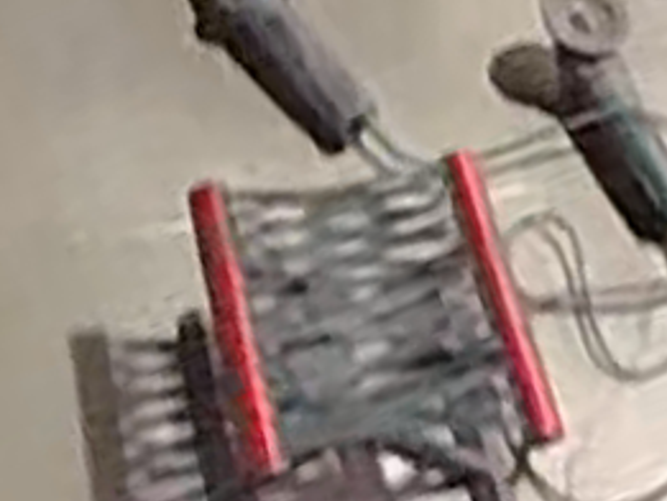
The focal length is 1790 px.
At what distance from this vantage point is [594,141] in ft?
6.178

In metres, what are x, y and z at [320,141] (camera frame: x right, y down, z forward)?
(-0.014, -0.115, 1.891)

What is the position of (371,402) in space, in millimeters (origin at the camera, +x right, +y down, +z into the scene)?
(34, 136, 1615)

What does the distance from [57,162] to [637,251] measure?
0.626 meters

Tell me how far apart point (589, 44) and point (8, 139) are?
0.619 m

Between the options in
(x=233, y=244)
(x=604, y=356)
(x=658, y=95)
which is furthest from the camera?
(x=658, y=95)

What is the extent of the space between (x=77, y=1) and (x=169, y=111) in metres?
0.178

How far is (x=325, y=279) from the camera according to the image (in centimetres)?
160.6

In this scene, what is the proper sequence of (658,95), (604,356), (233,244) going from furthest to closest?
(658,95), (604,356), (233,244)

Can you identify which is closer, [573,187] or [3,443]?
[3,443]

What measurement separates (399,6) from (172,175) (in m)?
0.318

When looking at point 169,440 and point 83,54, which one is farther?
point 83,54

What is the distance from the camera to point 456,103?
1.899 meters

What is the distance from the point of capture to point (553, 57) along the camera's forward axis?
1.907 meters

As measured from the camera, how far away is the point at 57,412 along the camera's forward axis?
5.435 feet

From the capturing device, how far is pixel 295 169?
6.192 feet

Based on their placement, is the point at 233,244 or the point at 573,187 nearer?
the point at 233,244

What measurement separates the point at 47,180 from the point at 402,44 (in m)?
0.413

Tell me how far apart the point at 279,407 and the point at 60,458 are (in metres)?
0.220

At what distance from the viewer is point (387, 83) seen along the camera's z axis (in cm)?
190.0

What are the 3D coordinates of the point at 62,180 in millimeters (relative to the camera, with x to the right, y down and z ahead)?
(-293, -76, 1931)

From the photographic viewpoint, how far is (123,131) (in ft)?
6.411

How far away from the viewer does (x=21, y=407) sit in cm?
165.3
